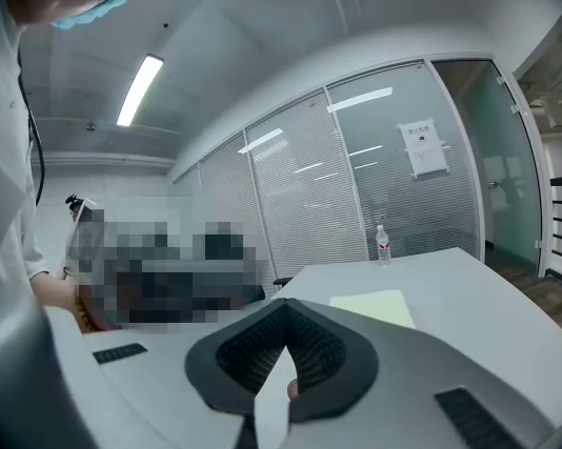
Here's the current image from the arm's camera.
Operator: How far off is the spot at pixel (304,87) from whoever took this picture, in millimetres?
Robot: Approx. 1387 mm
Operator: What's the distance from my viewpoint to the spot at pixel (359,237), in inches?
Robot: Approx. 53.2 in
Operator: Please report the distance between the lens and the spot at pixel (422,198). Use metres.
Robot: Approx. 1.040 m
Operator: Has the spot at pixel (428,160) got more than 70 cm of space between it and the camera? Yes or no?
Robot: Yes
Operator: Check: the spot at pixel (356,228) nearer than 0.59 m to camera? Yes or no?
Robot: No
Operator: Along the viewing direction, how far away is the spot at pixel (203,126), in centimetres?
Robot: Approx. 221.8 cm
